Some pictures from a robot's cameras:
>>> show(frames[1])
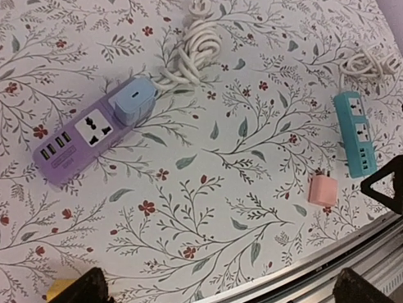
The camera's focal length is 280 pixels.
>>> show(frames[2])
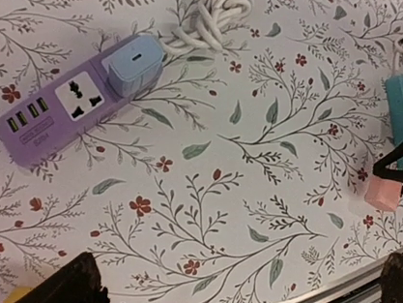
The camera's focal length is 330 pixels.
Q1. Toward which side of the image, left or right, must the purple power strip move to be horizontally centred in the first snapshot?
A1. right

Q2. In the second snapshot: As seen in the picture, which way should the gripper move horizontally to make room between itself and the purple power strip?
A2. right

